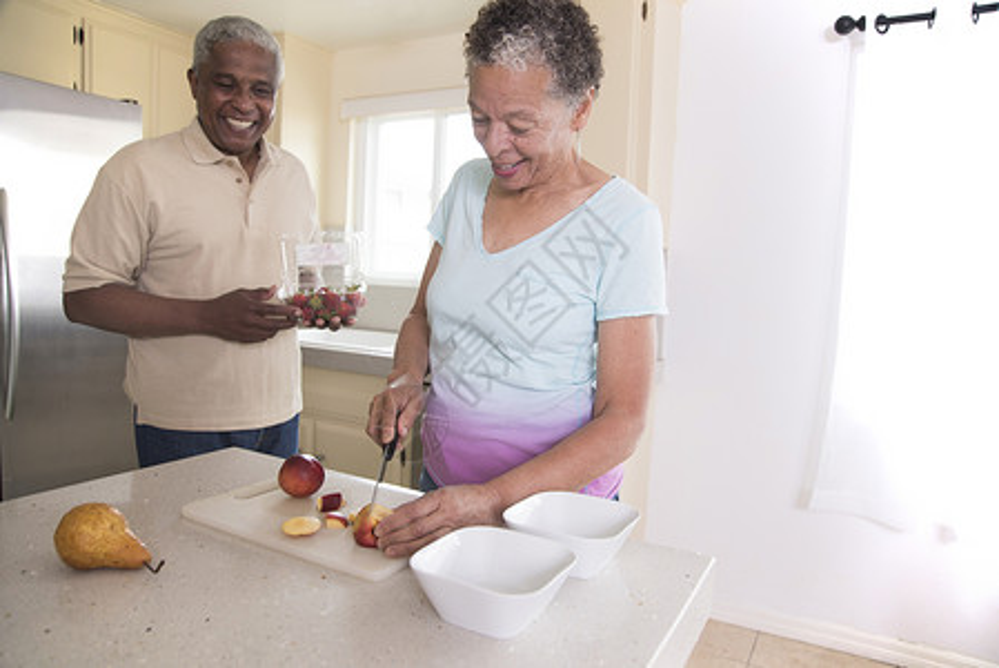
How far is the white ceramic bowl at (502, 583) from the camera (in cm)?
75.9
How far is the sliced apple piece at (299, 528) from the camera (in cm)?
89.6
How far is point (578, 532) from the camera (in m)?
0.89
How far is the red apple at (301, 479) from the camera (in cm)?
103.9
